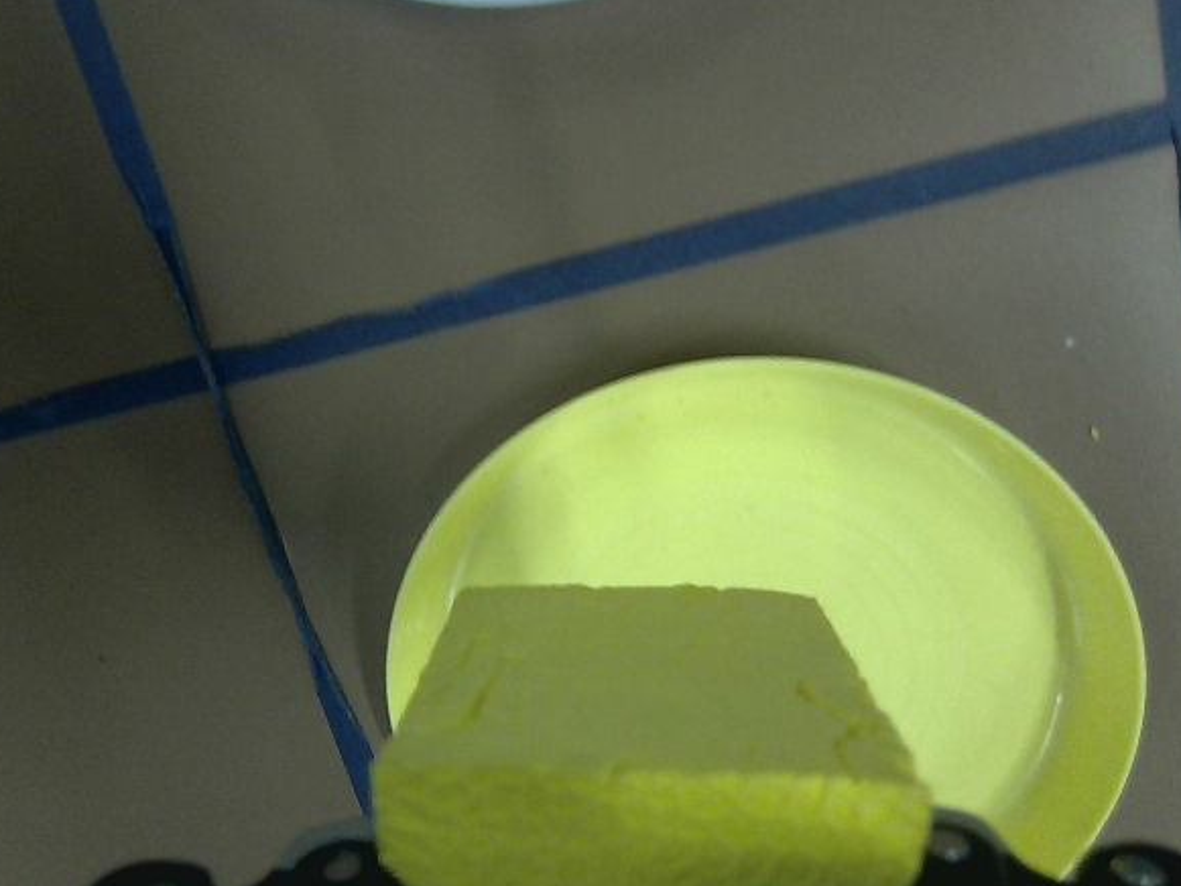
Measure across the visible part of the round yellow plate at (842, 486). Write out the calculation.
True size ≈ 17.8 cm
Edges: (446, 504), (1144, 665)
Apparent size = √((1144 − 446)² + (665 − 504)²) = 716 px
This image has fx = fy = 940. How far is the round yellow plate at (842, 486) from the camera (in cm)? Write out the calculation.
Depth = focal length × true size ÷ apparent size = 940 × 17.8 ÷ 716 = 23.4 cm
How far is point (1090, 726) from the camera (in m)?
0.243
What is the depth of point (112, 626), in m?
0.278
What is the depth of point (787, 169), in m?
0.218
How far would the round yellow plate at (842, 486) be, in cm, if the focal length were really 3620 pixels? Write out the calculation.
Depth = focal length × true size ÷ apparent size = 3620 × 17.8 ÷ 716 = 90.0 cm
